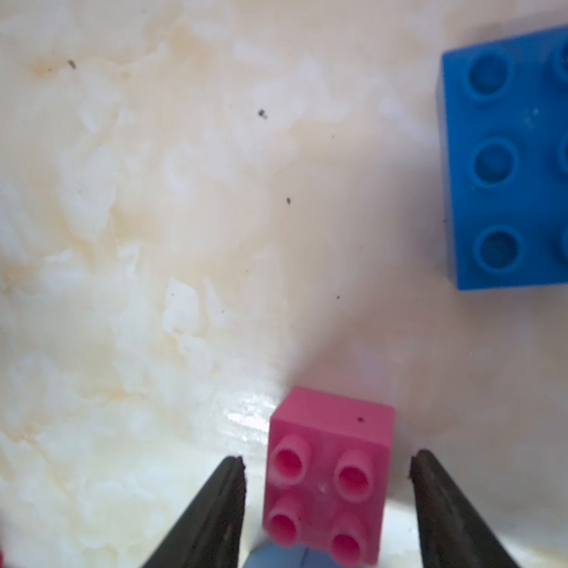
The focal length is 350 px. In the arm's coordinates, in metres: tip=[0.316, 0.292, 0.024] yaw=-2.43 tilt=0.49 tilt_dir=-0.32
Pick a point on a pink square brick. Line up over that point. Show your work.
Pink square brick: at (330, 478)
Going straight down, the gripper lands at: (331, 477)
Gap right in the image ≈ 0.001 m
Gap up in the image ≈ 0.003 m
Image right, in the arm's axes = (cos(yaw), sin(yaw)) = (cos(-2.43), sin(-2.43)) = (-0.757, -0.653)
Image up, in the arm's axes = (-sin(yaw), cos(yaw)) = (0.653, -0.757)
Move = gap right * image right + gap up * image up = 0.001 * (-0.757, -0.653) + 0.003 * (0.653, -0.757) = (0.001, -0.003) m
Goal = tip + move = (0.316, 0.292) + (0.001, -0.003) = (0.317, 0.289) m
Length of the move = sqrt(0.001^2 + (-0.003)^2) = 0.003 m
Already lined up (within 0.02 m)? 0.003 < 0.02, so yes
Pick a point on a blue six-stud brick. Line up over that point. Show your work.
Blue six-stud brick: at (533, 156)
Going straight down, the gripper lands at: (331, 477)
Gap right in the image ≈ 0.045 m
Gap up in the image ≈ 0.075 m
Image right, in the arm's axes = (cos(yaw), sin(yaw)) = (cos(-2.43), sin(-2.43)) = (-0.757, -0.653)
Image up, in the arm's axes = (-sin(yaw), cos(yaw)) = (0.653, -0.757)
Move = gap right * image right + gap up * image up = 0.045 * (-0.757, -0.653) + 0.075 * (0.653, -0.757) = (0.015, -0.086) m
Goal = tip + move = (0.316, 0.292) + (0.015, -0.086) = (0.331, 0.206) m
Length of the move = sqrt(0.015^2 + (-0.086)^2) = 0.087 m
Already lined up (within 0.02 m)? 0.087 >= 0.02, so no
